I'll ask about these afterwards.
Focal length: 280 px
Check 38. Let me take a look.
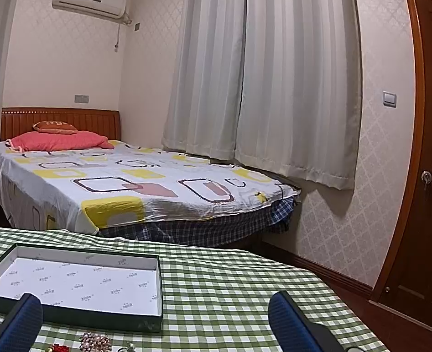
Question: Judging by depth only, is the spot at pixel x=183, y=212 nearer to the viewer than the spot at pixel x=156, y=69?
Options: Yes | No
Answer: Yes

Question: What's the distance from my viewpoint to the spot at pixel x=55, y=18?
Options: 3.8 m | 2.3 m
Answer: 2.3 m

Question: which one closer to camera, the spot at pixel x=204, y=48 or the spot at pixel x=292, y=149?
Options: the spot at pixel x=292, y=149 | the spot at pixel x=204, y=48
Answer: the spot at pixel x=292, y=149

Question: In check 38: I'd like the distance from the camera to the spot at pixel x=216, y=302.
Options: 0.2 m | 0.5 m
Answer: 0.5 m

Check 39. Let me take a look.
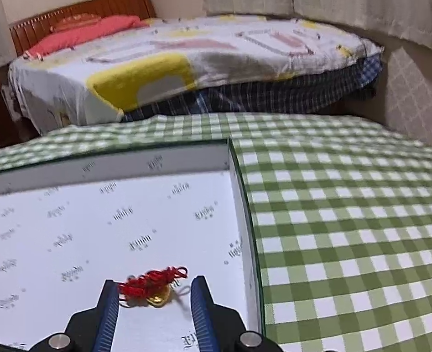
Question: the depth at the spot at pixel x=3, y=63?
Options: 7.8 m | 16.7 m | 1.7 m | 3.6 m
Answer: 1.7 m

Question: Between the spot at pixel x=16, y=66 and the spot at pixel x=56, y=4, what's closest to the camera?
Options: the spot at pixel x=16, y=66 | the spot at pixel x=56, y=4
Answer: the spot at pixel x=16, y=66

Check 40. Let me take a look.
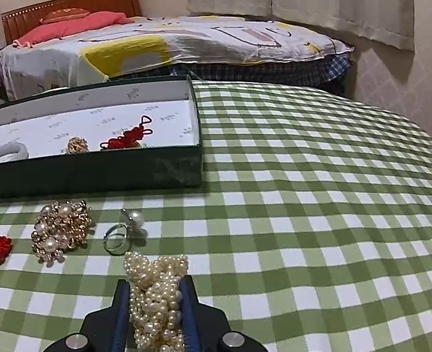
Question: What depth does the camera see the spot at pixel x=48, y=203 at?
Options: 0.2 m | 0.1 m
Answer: 0.2 m

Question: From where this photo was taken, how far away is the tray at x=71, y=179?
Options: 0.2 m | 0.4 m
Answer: 0.2 m

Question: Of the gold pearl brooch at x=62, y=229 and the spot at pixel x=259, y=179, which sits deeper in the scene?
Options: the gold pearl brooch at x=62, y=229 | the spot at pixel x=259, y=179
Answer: the spot at pixel x=259, y=179

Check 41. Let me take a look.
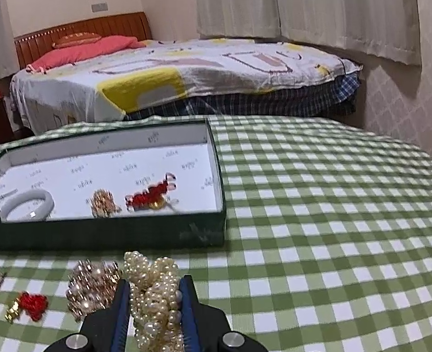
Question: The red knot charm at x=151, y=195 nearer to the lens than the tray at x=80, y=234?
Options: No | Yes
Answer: No

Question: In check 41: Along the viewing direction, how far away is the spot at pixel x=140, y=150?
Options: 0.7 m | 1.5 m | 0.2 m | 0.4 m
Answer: 0.4 m

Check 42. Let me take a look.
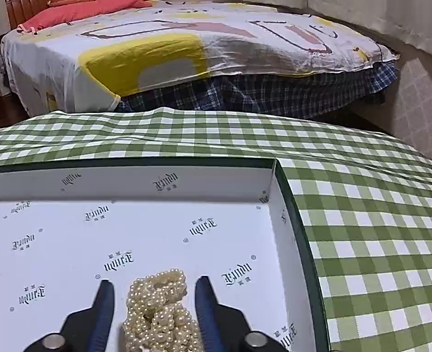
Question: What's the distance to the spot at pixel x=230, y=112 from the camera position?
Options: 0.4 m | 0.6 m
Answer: 0.4 m

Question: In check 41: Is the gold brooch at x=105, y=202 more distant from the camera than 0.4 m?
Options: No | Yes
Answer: No

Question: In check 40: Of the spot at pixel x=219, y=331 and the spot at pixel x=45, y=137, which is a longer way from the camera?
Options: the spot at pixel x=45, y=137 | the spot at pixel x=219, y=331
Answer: the spot at pixel x=45, y=137

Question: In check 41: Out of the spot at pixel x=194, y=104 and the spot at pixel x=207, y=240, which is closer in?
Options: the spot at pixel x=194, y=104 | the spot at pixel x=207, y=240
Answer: the spot at pixel x=207, y=240

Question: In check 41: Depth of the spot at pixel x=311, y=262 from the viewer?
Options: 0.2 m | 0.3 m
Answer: 0.2 m

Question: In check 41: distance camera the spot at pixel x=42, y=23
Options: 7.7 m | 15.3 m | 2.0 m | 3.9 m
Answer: 2.0 m

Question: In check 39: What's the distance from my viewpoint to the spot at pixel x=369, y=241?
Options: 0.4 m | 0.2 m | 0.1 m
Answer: 0.2 m

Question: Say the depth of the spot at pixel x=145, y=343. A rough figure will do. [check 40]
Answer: 0.1 m.

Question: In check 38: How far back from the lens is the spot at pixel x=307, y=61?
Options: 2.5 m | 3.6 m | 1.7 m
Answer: 1.7 m

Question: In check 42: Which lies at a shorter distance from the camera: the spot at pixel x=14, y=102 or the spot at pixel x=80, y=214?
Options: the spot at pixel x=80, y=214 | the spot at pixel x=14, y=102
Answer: the spot at pixel x=80, y=214

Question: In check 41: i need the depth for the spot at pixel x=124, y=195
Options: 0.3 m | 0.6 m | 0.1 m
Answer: 0.3 m

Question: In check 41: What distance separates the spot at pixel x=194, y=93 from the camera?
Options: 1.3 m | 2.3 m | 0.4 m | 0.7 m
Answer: 0.7 m

